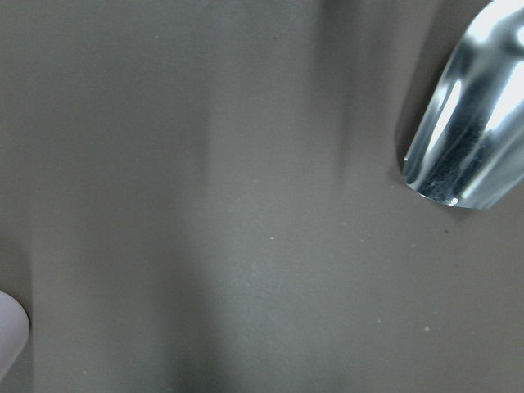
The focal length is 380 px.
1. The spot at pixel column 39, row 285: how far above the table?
0.0 centimetres
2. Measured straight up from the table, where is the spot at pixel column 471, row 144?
2.3 centimetres
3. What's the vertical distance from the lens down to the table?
26.6 centimetres
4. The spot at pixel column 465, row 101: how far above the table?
2.6 centimetres
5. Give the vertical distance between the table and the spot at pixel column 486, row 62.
2.8 centimetres
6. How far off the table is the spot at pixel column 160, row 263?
0.0 centimetres
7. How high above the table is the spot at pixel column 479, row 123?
2.6 centimetres
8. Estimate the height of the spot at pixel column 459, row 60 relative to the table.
2.3 centimetres
